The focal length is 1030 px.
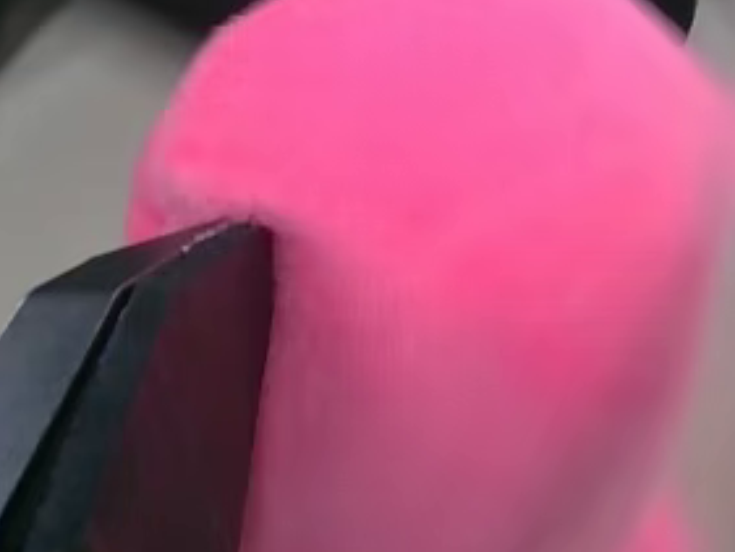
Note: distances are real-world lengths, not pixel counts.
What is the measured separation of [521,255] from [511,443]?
0.017 metres

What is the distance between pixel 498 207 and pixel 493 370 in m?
0.015

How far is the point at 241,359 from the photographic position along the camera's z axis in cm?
8.7

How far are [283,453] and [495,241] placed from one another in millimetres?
26

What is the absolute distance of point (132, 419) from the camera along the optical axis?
67mm

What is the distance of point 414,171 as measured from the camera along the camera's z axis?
3.66 inches

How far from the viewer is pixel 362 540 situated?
0.304 ft

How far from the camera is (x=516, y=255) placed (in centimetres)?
9.4

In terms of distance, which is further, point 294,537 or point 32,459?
point 294,537

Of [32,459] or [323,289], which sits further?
[323,289]

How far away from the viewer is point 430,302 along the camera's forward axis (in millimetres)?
92

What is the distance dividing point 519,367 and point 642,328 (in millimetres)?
16

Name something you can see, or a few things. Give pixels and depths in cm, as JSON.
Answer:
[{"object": "toy", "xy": [448, 307], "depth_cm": 9.2}]

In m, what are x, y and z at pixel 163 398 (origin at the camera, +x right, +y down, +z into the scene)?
(-0.013, 0.008, 0.072)

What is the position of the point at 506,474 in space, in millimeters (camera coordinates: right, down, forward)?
(13, 18, 95)

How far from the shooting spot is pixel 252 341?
89mm

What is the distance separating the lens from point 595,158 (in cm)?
9.7
